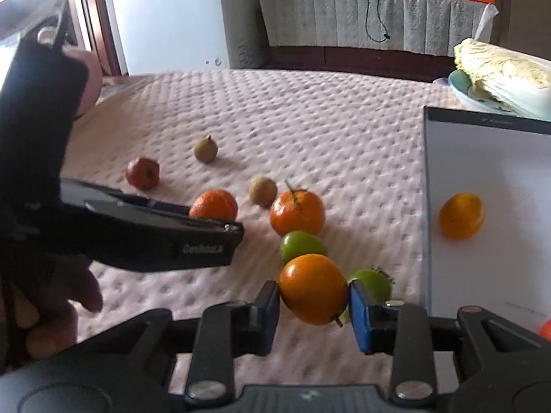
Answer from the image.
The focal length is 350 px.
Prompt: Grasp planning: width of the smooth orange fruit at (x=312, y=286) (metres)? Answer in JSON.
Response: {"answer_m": 0.025}

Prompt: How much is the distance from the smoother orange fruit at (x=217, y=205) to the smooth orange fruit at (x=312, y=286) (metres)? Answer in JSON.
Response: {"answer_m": 0.138}

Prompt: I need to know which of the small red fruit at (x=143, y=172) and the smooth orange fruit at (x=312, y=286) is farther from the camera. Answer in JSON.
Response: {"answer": "small red fruit"}

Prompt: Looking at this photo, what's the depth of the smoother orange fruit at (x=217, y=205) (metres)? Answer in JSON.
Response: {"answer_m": 0.248}

